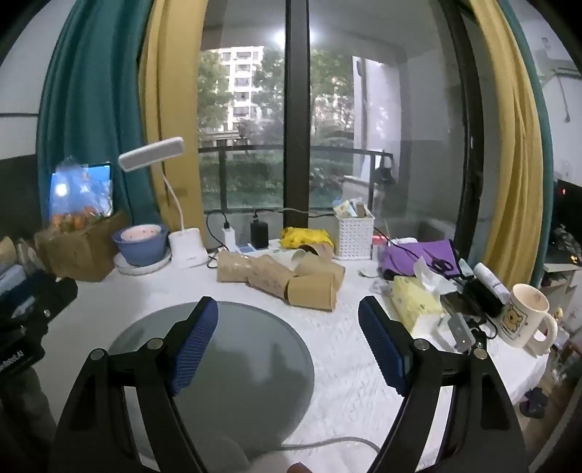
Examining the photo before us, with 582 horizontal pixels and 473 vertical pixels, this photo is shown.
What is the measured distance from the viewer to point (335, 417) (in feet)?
0.608

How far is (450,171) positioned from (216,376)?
1120 mm

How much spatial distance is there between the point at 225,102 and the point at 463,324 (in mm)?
796

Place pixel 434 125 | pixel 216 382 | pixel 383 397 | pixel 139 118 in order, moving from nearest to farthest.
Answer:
pixel 383 397 → pixel 216 382 → pixel 139 118 → pixel 434 125

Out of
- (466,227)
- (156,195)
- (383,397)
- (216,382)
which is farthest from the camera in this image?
(466,227)

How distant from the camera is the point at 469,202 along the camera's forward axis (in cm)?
78.4

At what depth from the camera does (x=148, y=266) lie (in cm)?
47.1

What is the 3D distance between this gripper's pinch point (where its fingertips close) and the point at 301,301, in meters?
0.250

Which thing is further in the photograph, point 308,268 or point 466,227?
point 466,227

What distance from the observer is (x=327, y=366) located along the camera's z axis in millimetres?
263

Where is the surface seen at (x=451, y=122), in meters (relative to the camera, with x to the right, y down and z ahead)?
(0.737, -0.520, 0.709)

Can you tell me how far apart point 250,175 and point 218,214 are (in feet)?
0.546

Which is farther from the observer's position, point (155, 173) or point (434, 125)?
point (434, 125)

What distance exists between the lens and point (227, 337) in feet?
1.019

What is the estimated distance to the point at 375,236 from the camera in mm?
589

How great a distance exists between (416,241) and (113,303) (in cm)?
86.8

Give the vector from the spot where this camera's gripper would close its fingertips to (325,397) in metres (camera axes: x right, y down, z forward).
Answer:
(0.043, 0.153, 0.084)

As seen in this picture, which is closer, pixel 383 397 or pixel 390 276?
pixel 383 397

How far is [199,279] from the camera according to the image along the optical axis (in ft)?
1.572

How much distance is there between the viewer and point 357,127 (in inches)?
25.97

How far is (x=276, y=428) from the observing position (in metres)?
0.173

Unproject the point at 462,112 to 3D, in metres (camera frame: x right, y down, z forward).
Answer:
(0.831, -0.597, 0.697)

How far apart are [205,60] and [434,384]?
83.9 centimetres

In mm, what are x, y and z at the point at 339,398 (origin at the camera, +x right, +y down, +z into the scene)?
(61, 191, 211)

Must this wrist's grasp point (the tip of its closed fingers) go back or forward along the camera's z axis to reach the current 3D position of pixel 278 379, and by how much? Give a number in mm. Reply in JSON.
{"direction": "forward", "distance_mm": 112}

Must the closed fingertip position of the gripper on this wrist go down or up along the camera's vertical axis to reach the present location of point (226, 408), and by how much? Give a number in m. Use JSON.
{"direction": "down", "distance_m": 0.158}

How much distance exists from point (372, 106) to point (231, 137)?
1.610 ft
